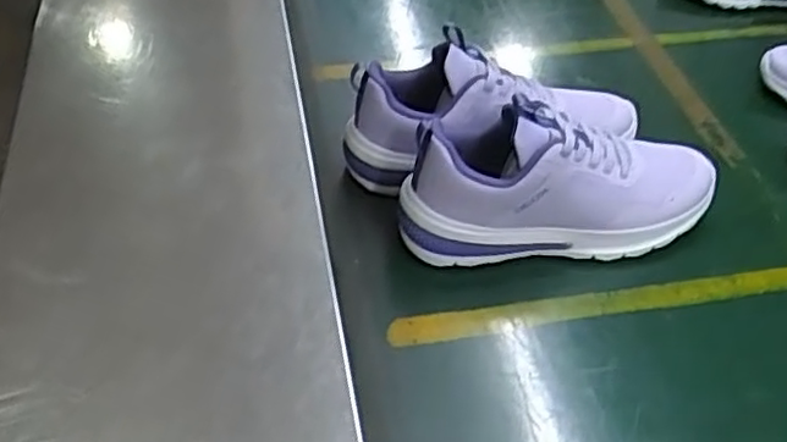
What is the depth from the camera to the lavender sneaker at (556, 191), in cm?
65.8
